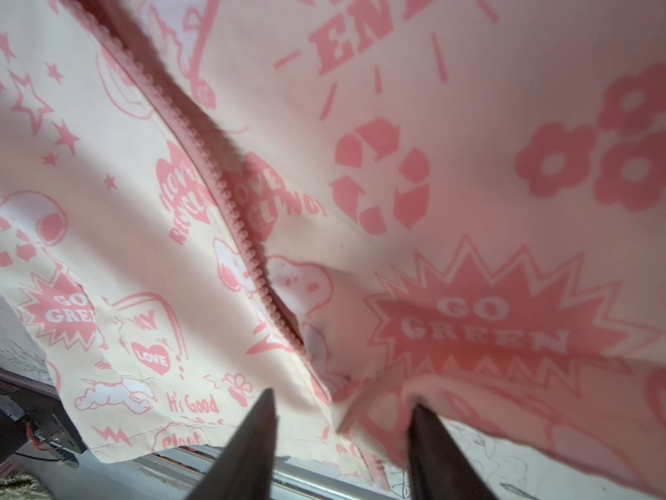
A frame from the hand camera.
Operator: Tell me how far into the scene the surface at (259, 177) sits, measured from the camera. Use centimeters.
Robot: 9.9
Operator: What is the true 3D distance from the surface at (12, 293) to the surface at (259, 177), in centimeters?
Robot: 20.6
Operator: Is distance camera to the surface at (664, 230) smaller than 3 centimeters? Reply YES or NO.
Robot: NO
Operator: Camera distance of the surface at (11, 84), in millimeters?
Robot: 119
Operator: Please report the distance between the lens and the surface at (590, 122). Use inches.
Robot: 2.6
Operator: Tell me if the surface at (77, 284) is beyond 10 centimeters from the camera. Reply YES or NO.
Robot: YES
